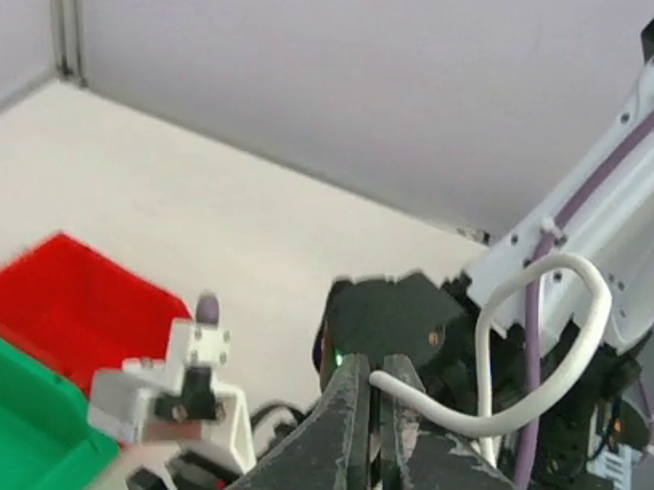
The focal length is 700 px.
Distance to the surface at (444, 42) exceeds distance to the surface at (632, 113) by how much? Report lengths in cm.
45.2 cm
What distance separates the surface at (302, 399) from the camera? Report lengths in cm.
66.1 cm
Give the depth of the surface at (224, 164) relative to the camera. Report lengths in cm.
91.6 cm
